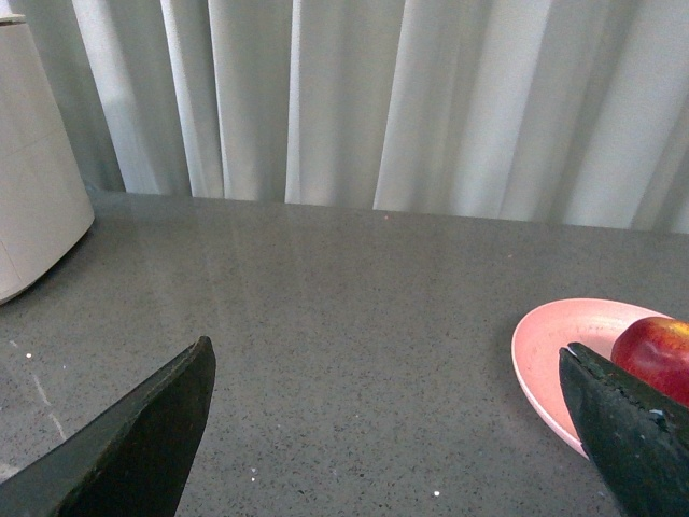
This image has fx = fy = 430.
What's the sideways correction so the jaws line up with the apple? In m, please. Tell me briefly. For the apple: 0.250 m right.
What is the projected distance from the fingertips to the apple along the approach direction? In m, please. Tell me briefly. Close to 0.196 m.
